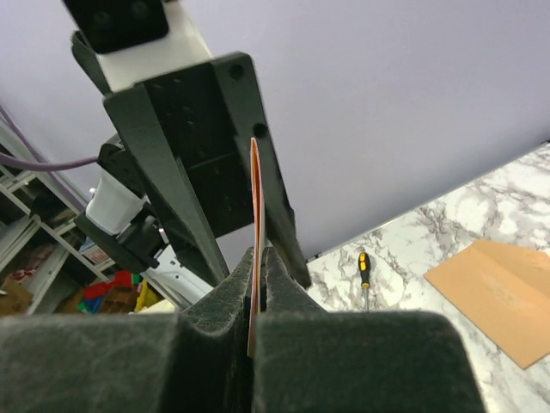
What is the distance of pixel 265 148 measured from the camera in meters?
0.170

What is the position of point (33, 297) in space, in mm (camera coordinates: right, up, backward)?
(-1572, -567, -2139)

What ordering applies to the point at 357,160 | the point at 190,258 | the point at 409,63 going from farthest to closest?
the point at 357,160 → the point at 409,63 → the point at 190,258

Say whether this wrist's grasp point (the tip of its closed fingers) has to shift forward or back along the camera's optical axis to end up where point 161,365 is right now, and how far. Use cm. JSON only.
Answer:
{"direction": "back", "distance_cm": 11.5}

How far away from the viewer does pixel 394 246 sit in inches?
29.51

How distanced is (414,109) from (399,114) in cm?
3.5

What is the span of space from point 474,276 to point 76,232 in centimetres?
274.1

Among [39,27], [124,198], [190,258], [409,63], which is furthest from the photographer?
[409,63]

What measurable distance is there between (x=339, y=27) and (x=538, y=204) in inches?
20.29

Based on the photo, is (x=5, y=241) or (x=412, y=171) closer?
(x=412, y=171)

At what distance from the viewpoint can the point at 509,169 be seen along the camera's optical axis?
2.463 ft

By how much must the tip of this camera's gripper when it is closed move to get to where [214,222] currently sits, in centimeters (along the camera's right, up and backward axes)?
(-3.4, 1.1, -6.2)

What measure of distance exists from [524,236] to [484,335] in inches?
8.54

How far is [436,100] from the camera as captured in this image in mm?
724

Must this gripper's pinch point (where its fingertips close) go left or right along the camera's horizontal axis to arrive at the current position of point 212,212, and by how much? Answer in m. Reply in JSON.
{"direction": "left", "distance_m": 0.034}

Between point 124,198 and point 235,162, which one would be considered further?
point 124,198

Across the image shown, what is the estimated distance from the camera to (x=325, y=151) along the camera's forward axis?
75.4 centimetres

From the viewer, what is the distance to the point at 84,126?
0.658 meters

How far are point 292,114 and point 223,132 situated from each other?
53.9 centimetres

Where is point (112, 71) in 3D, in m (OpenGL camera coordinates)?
(-0.082, 0.068, -0.166)

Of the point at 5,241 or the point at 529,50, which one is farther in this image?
the point at 5,241

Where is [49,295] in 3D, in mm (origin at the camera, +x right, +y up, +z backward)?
(-1835, -695, -2676)

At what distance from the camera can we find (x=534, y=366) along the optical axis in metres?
0.462

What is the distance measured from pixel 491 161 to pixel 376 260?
1.277 ft

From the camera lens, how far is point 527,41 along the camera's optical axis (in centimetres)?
68.4

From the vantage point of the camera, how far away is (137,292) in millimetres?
2324

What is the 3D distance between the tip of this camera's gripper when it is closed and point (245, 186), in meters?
0.069
